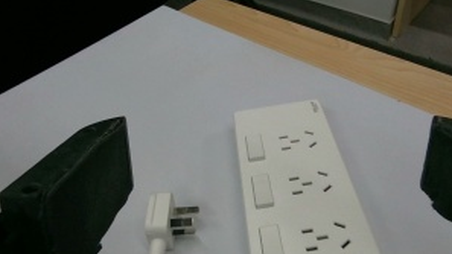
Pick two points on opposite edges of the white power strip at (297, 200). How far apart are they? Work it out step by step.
True size ~ 8.3 cm
Edge pixels: (245, 207), (355, 194)
Size in the image = sqrt((355 - 245)**2 + (207 - 194)**2) = 111 px
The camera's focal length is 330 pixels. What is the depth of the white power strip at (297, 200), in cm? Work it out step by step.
Depth = focal length * true size / size in the image = 330 * 8.3 / 111 = 24.7 cm
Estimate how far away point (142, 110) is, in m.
0.378
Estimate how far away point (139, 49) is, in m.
0.471
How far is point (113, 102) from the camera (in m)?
0.393
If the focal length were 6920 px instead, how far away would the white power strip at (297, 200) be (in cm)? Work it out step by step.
Depth = focal length * true size / size in the image = 6920 * 8.3 / 111 = 517.4 cm
